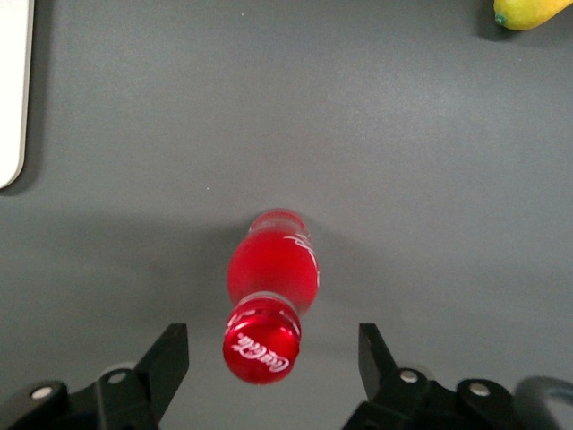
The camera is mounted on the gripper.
[request] Is the gripper's horizontal pixel coordinate larger or smaller than the lemon at column 514, row 13's, when x is measured from the left edge of the camera image?
[reply] smaller
[request] Which of the bottle at column 273, row 273 or the lemon at column 514, row 13 has the larger y coordinate if y increases upward in the image?
[reply] the lemon
[request] If the camera photo were rotated 360 degrees, which side of the bottle at column 273, row 273 would the lemon at column 514, row 13 appear on: left or right?
[reply] right
[request] Tearing strips off a print of this image starting at its top, which of the lemon at column 514, row 13 or the bottle at column 273, row 273 is torn away first?
[reply] the lemon
